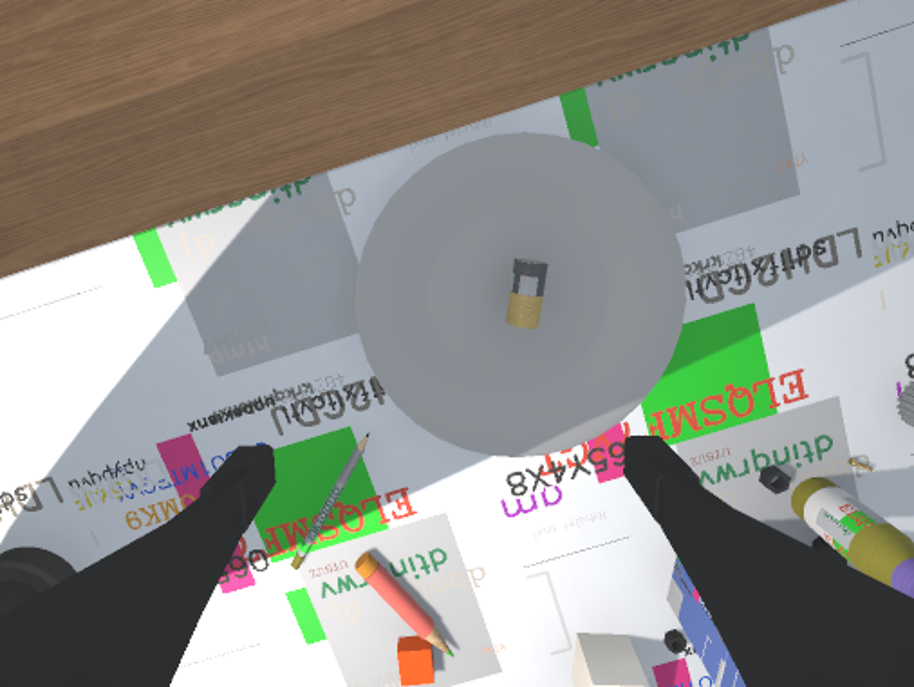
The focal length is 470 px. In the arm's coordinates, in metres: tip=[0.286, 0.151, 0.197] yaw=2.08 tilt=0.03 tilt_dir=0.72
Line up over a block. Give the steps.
Block: pixel (416, 660)
Going straight down, the gripper lands at: (443, 289)
Gap right in the picture ≈ -0.034 m
Gap up in the picture ≈ -0.333 m
Picture right, in the arm's axes = (cos(yaw), sin(yaw)) = (cos(2.08), sin(2.08)) = (-0.487, 0.873)
Picture up, in the arm's axes = (-sin(yaw), cos(yaw)) = (-0.873, -0.487)
Move = gap right * picture right + gap up * picture up = -0.034 * (-0.487, 0.873) + (-0.333) * (-0.873, -0.487) = (0.307, 0.132) m
Goal = tip + move = (0.286, 0.151) + (0.307, 0.132) = (0.593, 0.283) m
Length of the move = sqrt(0.307^2 + 0.132^2) = 0.334 m
Lined up before moving (within 0.02 m)? 0.334 >= 0.02, so no
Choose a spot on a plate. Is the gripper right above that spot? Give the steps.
Plate: pixel (465, 284)
Going straight down, the gripper lands at: (443, 289)
Gap right in the picture ≈ 0.017 m
Gap up in the picture ≈ 0.003 m
Picture right, in the arm's axes = (cos(yaw), sin(yaw)) = (cos(2.08), sin(2.08)) = (-0.487, 0.873)
Picture up, in the arm's axes = (-sin(yaw), cos(yaw)) = (-0.873, -0.487)
Move = gap right * picture right + gap up * picture up = 0.017 * (-0.487, 0.873) + 0.003 * (-0.873, -0.487) = (-0.011, 0.013) m
Goal = tip + move = (0.286, 0.151) + (-0.011, 0.013) = (0.275, 0.164) m
Length of the move = sqrt((-0.011)^2 + 0.013^2) = 0.017 m
Lined up (within 0.02 m)? 0.017 < 0.02, so yes
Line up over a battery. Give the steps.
Battery: pixel (526, 293)
Going straight down, the gripper lands at: (443, 289)
Gap right in the picture ≈ 0.062 m
Gap up in the picture ≈ 0.000 m
Picture right, in the arm's axes = (cos(yaw), sin(yaw)) = (cos(2.08), sin(2.08)) = (-0.487, 0.873)
Picture up, in the arm's axes = (-sin(yaw), cos(yaw)) = (-0.873, -0.487)
Move = gap right * picture right + gap up * picture up = 0.062 * (-0.487, 0.873) + 0.000 * (-0.873, -0.487) = (-0.030, 0.054) m
Goal = tip + move = (0.286, 0.151) + (-0.030, 0.054) = (0.256, 0.205) m
Length of the move = sqrt((-0.030)^2 + 0.054^2) = 0.062 m
Lined up before moving (within 0.02 m)? 0.062 >= 0.02, so no
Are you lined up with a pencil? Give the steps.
Pencil: pixel (329, 503)
Going straight down, the gripper lands at: (443, 289)
Gap right in the picture ≈ -0.102 m
Gap up in the picture ≈ -0.183 m
Picture right, in the arm's axes = (cos(yaw), sin(yaw)) = (cos(2.08), sin(2.08)) = (-0.487, 0.873)
Picture up, in the arm's axes = (-sin(yaw), cos(yaw)) = (-0.873, -0.487)
Move = gap right * picture right + gap up * picture up = -0.102 * (-0.487, 0.873) + (-0.183) * (-0.873, -0.487) = (0.209, 0.000) m
Goal = tip + move = (0.286, 0.151) + (0.209, 0.000) = (0.495, 0.151) m
Length of the move = sqrt(0.209^2 + 0.000^2) = 0.209 m
Lined up (within 0.02 m)? 0.209 >= 0.02, so no
